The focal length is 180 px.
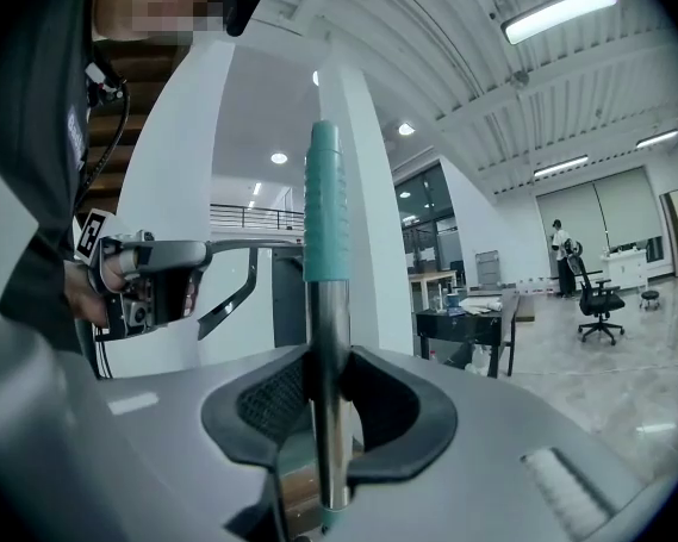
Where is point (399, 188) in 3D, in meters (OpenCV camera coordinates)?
(2.640, -3.507, 7.073)

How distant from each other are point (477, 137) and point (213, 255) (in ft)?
11.344

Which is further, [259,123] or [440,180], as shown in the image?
[440,180]

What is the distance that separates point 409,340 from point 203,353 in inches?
36.25

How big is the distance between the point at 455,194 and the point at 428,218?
1.403 meters

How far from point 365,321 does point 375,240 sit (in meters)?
0.302

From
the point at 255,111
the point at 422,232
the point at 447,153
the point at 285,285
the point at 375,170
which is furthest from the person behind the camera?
the point at 422,232

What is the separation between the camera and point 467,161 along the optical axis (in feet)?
7.643

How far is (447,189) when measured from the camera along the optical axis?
5.390m

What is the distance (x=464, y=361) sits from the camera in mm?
1201

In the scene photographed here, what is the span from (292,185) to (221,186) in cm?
285.5

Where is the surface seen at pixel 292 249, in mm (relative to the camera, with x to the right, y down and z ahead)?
(-244, -112, 919)

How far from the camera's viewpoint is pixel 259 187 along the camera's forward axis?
20.052ft

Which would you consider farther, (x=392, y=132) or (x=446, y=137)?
(x=392, y=132)

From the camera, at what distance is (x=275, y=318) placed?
0.827 meters

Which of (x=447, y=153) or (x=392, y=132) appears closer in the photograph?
(x=447, y=153)

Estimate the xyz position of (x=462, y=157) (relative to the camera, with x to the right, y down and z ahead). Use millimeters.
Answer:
(1942, -1716, 2167)

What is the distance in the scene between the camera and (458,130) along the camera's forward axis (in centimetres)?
162.1

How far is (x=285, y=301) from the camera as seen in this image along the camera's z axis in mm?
864

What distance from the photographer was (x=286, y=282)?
0.879m

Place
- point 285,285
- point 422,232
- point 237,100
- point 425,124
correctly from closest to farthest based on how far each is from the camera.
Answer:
point 285,285 < point 425,124 < point 237,100 < point 422,232

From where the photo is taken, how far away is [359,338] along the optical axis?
69.0 centimetres

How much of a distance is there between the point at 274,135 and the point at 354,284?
565.0 cm
